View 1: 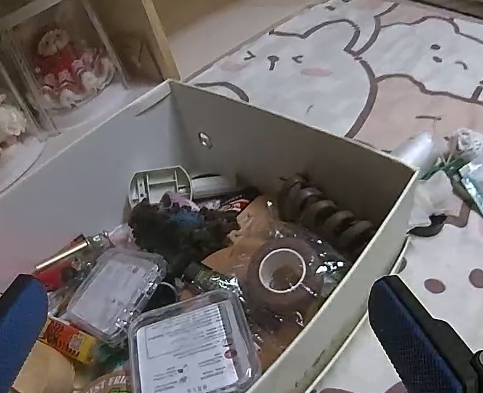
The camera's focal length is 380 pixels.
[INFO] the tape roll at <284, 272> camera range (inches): 9.1
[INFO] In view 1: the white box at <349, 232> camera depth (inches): 9.6
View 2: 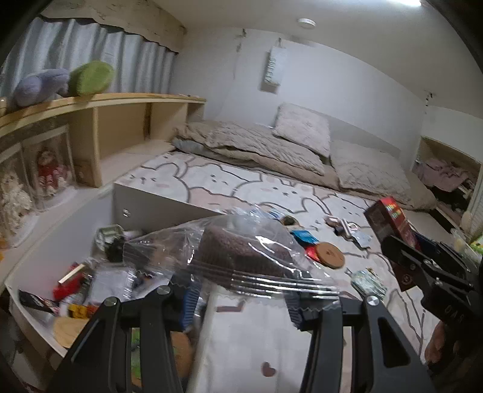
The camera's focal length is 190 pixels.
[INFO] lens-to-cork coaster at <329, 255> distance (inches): 17.3
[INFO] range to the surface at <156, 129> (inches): 39.8
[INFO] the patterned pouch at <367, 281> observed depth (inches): 13.5
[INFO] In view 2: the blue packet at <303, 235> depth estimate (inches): 19.1
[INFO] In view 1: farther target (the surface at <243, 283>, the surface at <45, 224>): surface at <45, 224>
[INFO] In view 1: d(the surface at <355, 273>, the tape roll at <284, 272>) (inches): 2.1
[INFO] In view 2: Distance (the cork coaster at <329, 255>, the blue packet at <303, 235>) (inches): 3.6
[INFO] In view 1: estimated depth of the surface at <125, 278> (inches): 10.5
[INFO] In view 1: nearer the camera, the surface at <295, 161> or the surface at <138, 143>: surface at <295, 161>
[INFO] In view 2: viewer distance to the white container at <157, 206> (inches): 13.1
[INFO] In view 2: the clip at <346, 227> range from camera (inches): 21.6
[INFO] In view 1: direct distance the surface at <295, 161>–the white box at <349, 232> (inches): 3.3
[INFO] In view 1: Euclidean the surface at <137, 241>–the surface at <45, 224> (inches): 3.8
